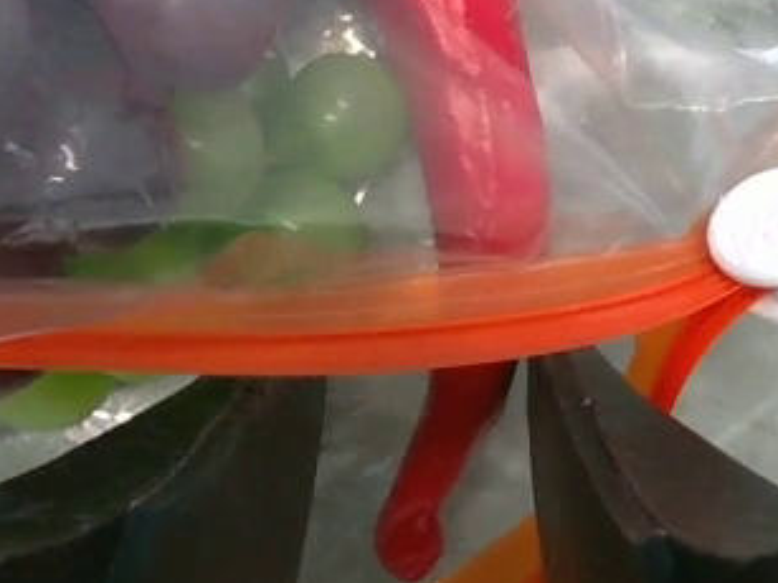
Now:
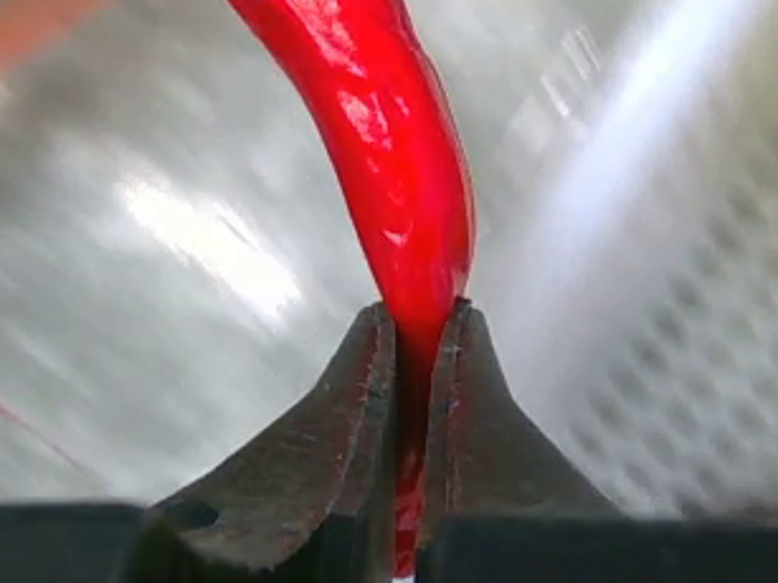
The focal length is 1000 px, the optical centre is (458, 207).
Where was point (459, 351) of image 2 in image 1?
on the gripper
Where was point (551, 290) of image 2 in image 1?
out of view
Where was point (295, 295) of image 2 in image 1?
out of view
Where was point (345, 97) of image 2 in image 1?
moved
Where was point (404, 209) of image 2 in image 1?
moved
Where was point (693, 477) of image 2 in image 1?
out of view
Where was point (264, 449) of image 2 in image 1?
on the gripper
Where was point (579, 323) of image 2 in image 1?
out of view
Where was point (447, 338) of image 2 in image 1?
on the gripper
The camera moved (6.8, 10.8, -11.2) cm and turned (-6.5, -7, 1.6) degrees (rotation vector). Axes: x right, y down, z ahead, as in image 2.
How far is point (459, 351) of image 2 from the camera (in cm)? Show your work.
Same point in image 1: it moves with the camera, so can't triangulate
Estimated depth ≈ 12.1 cm
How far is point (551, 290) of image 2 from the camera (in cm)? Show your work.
Same point in image 1: out of view, so can't triangulate
Estimated depth ≈ 27.7 cm
